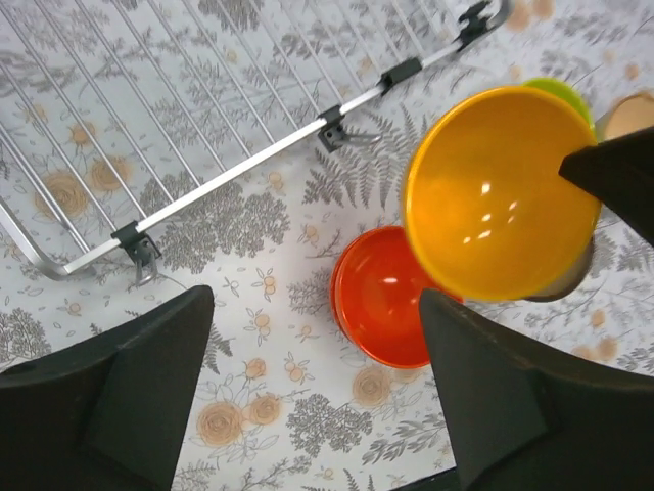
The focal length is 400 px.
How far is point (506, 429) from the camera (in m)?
0.08
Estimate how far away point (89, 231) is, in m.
0.33
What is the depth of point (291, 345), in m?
0.37
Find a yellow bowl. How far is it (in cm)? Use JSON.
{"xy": [498, 227], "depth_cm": 24.3}
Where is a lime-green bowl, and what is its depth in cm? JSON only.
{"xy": [559, 87], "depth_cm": 39.5}
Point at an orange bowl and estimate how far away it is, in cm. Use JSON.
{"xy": [380, 280], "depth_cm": 36.6}
